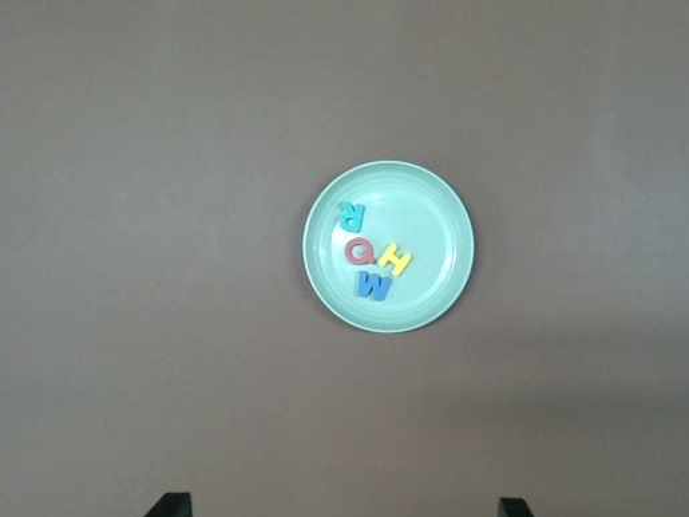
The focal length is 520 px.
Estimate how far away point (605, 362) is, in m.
0.649
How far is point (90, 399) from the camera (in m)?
0.651
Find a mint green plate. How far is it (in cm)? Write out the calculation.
Location: (408, 206)
Edge pixels: (387, 161), (387, 331)
Apparent size = 331 - 161 = 170 px
Physical size ≈ 19.9 cm
Distance from the camera = focal length × physical size / apparent size = 520 × 19.9 / 170 = 60.9 cm
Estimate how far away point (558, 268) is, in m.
0.636
